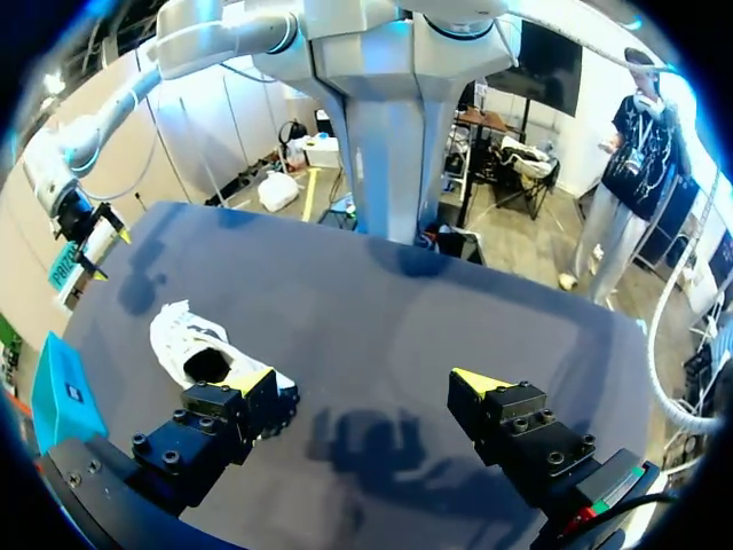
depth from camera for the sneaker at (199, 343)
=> 236 mm
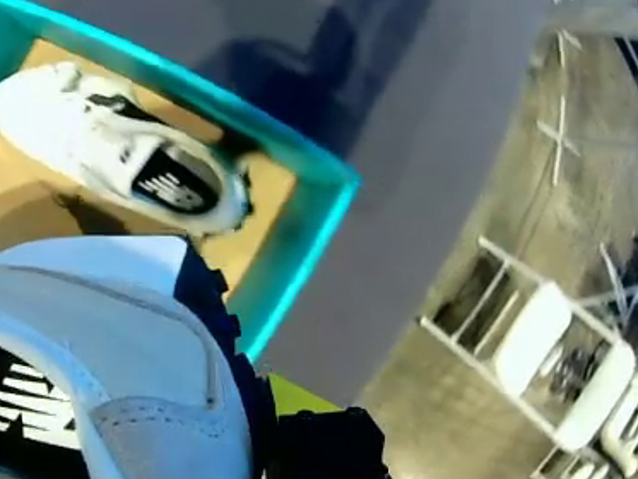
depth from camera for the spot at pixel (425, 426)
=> 1663 mm
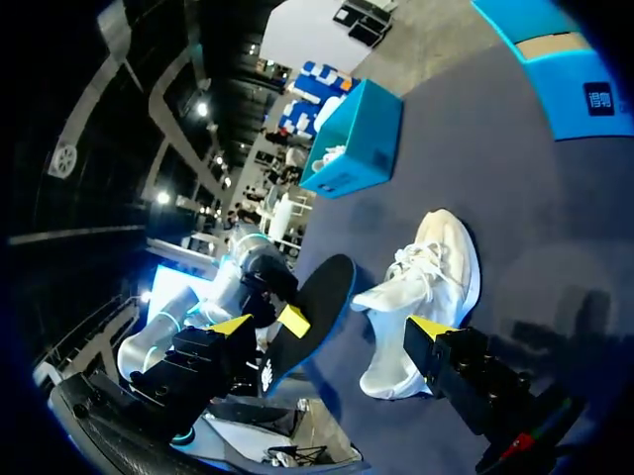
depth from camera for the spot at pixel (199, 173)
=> 6063 mm
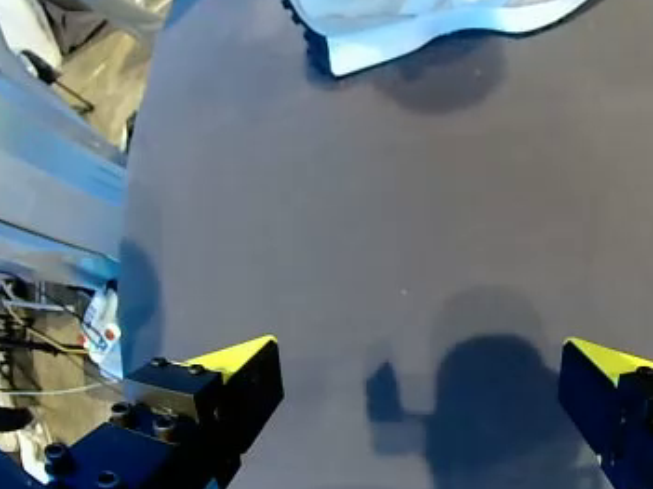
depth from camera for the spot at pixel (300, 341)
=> 271 mm
